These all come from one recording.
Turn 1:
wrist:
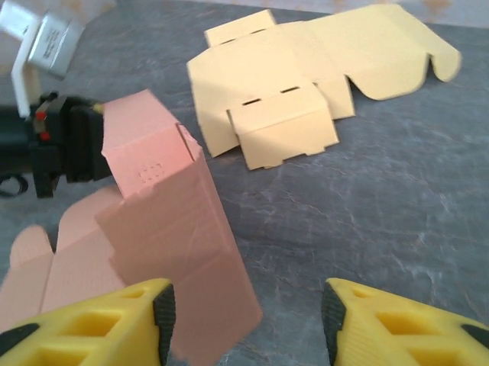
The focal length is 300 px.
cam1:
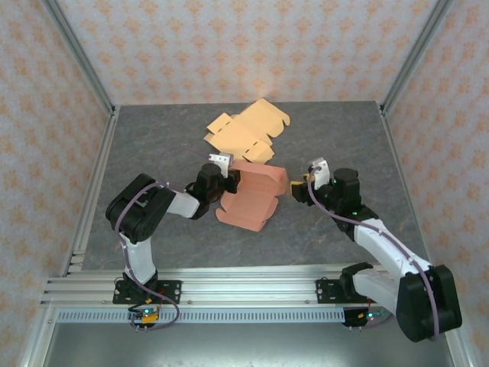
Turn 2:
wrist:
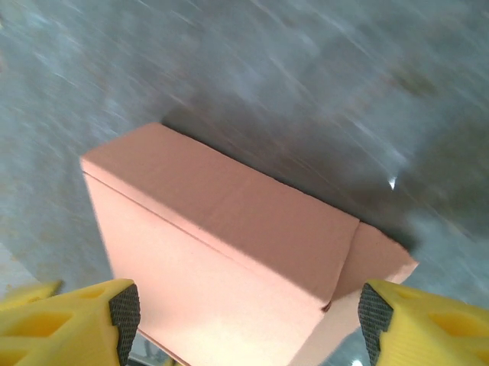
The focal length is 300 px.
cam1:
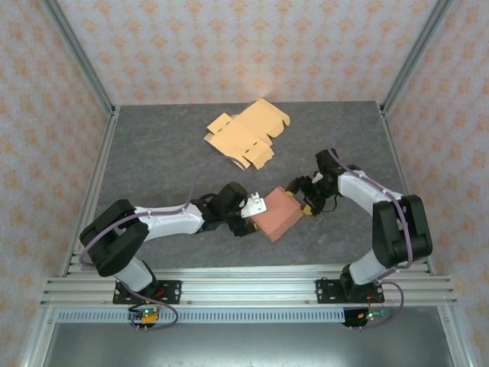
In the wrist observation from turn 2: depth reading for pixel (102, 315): 7.3 cm.
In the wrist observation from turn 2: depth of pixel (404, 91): 8.3 cm.
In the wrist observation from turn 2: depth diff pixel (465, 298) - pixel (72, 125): -7.8 cm.
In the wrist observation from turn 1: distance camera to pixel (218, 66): 39.6 cm.
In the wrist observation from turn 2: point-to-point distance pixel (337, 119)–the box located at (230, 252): 5.5 cm.
